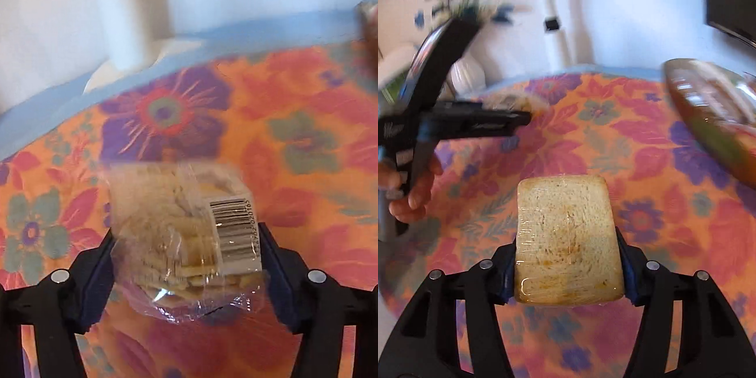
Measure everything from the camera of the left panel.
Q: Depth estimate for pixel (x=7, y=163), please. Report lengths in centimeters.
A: 19.3 cm
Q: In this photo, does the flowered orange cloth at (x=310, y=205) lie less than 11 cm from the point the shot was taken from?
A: no
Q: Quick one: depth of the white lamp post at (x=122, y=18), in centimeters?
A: 18.3 cm
